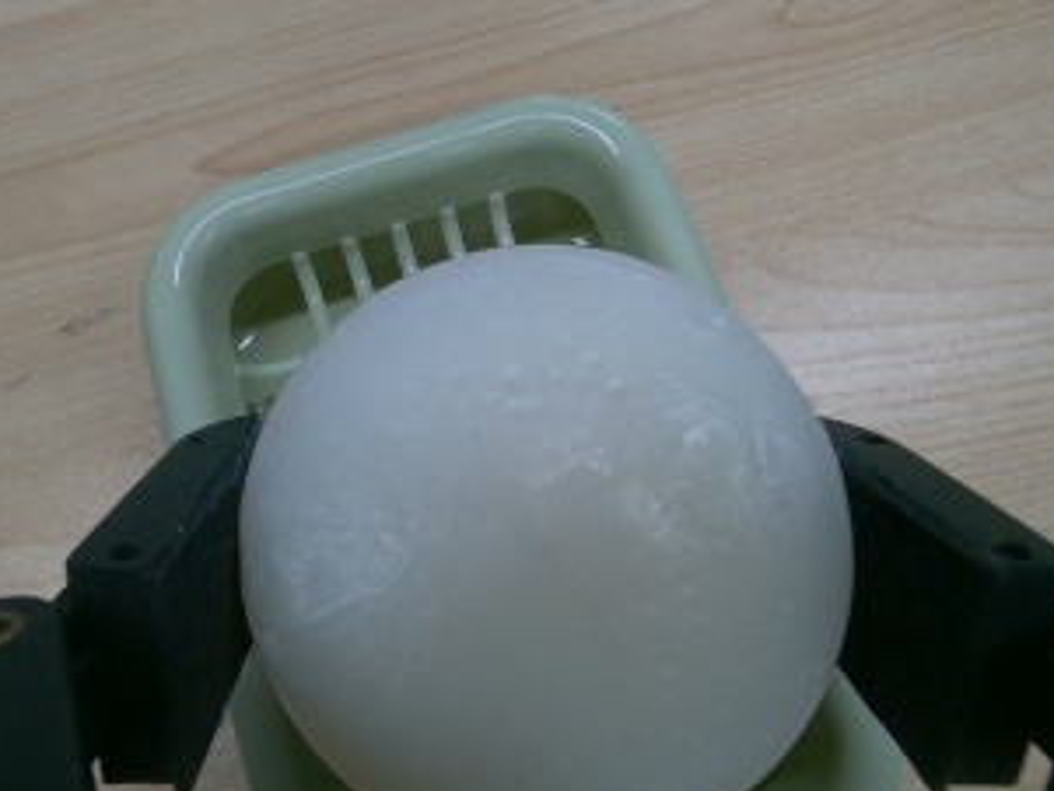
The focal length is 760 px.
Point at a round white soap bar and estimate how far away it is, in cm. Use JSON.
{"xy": [544, 537], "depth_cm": 6.8}
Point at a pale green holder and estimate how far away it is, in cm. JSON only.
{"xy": [534, 169], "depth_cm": 12.5}
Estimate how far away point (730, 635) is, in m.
0.07
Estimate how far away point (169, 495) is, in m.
0.08
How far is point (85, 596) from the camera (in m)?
0.07
